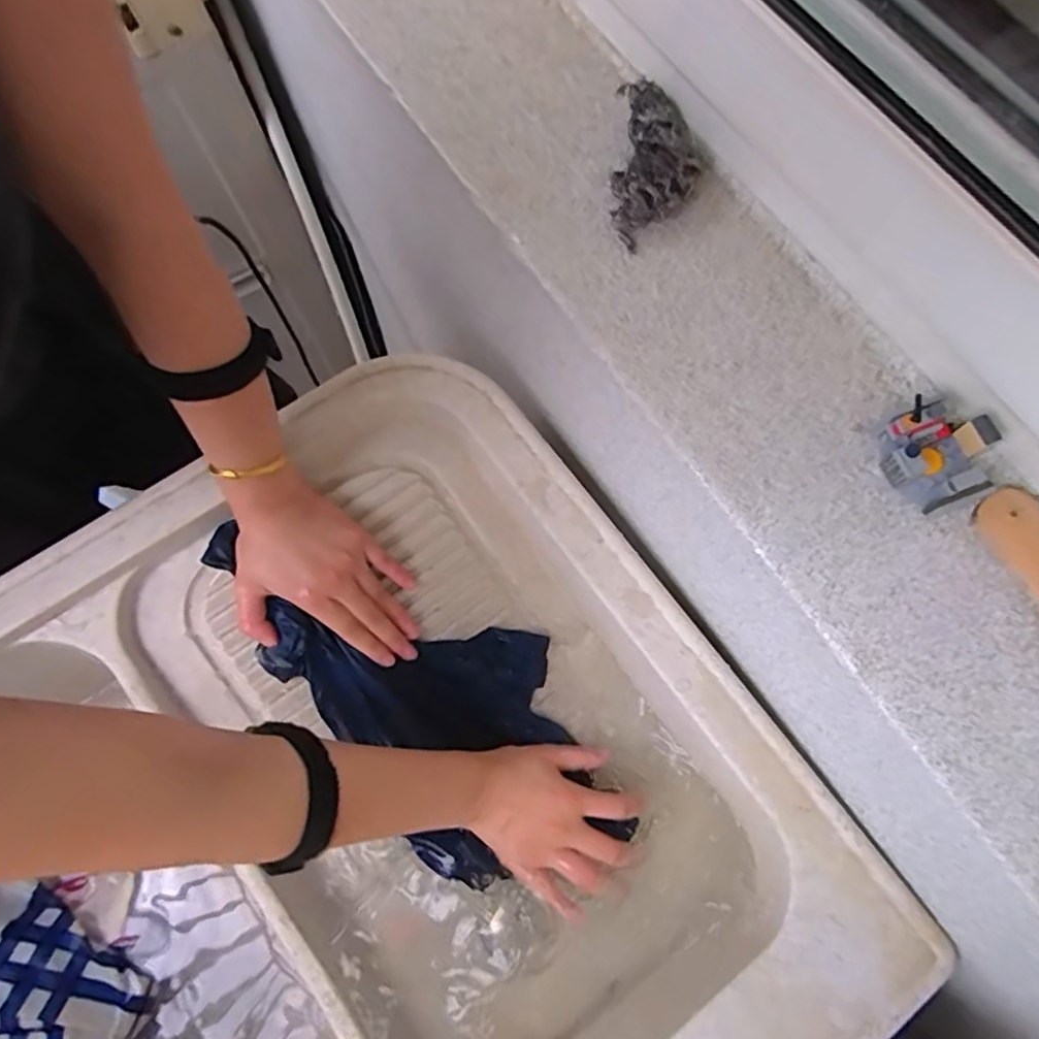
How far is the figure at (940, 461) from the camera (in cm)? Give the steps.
Edge pixels: (879, 440), (1001, 440)
Real size ≈ 6.6 cm
Size in pixels = 1001 - 879 = 122 px
Focal length ≈ 640 px
Depth = focal length * real size / size in pixels = 640 * 6.6 / 122 = 34.6 cm
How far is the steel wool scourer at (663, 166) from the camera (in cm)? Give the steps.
Edge pixels: (649, 79), (634, 254)
Real size ≈ 11.0 cm
Size in pixels = sqrt((649 - 634)^2 + (254 - 79)^2) = 176 px
Depth = focal length * real size / size in pixels = 640 * 11.0 / 176 = 40.0 cm
